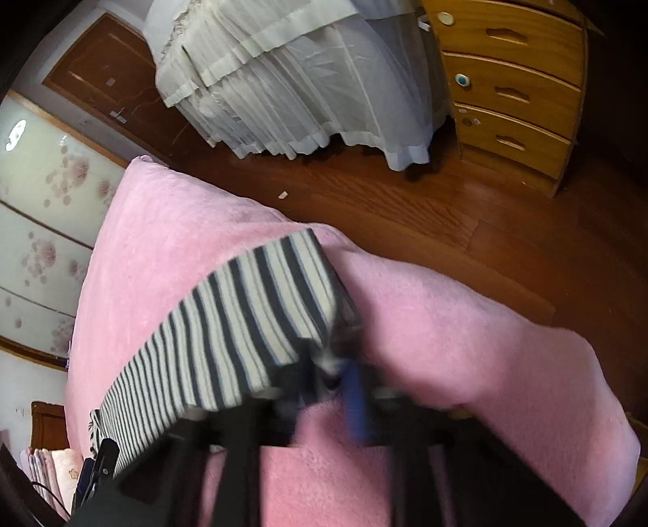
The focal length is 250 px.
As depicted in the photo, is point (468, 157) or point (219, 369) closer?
point (219, 369)

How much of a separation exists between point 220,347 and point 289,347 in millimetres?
43

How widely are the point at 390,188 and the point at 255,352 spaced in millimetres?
741

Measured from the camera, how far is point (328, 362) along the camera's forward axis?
3.94 inches

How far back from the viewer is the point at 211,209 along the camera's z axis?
20.2cm

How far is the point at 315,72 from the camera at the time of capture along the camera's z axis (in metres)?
0.508

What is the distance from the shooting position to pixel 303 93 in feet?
2.107

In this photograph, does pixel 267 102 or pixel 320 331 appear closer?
pixel 320 331

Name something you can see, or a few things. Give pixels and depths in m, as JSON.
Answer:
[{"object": "brown wooden floor", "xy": [466, 227], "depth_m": 0.585}, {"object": "grey-and-cream striped knit garment", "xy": [243, 324], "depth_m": 0.126}]

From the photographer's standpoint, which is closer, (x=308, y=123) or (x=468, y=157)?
(x=468, y=157)

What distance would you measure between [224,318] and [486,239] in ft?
2.131

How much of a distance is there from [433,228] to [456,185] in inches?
6.73

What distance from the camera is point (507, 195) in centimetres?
54.2

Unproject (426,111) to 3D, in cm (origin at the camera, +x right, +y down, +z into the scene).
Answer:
(29.8, -50.3, 56.7)

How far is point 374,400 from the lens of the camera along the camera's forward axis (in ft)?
0.242

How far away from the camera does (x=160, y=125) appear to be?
5.695ft

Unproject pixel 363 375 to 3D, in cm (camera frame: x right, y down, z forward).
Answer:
(1.4, 3.5, 8.7)

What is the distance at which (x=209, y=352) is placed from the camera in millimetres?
127
